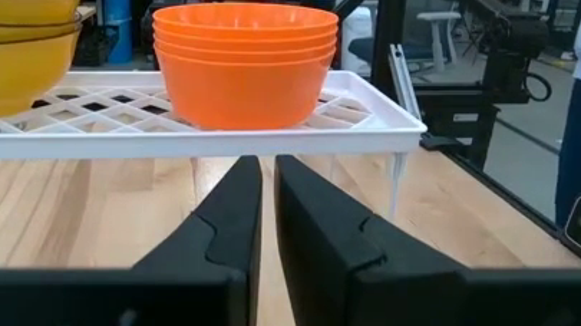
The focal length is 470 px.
In the gripper's forward direction, the gap from the tips to the stacked round orange mini bowls at <246, 59> measures 0.146 m.
